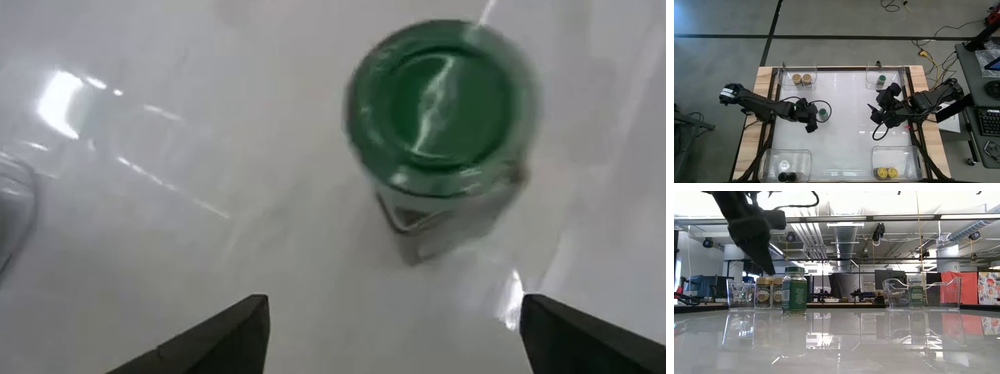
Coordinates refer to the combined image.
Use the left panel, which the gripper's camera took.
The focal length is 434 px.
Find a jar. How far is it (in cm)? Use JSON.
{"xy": [441, 113], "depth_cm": 9.8}
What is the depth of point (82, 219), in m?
0.231
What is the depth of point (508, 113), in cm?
9.8
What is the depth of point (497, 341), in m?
0.191
